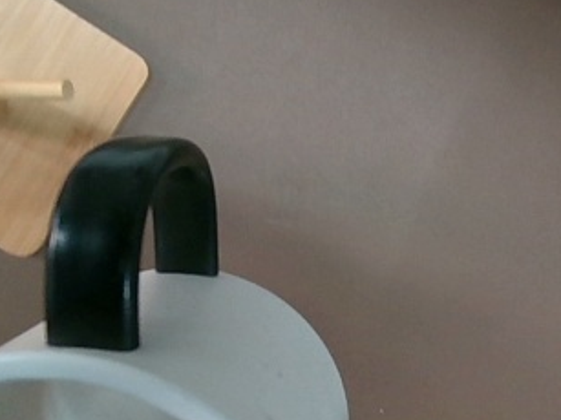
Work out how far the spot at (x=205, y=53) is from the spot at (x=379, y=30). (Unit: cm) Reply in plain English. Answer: The distance is about 12.3cm.
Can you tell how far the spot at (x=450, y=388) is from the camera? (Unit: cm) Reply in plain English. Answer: Close to 53.5cm.
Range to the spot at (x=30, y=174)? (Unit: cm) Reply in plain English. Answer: 50.0cm or so.
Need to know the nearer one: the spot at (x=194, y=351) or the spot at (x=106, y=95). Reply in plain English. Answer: The spot at (x=194, y=351) is the nearer one.
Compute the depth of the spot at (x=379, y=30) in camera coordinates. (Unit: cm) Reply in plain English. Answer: Roughly 50.5cm from the viewpoint.
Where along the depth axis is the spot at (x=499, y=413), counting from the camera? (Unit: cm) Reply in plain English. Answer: Roughly 53.8cm from the viewpoint.
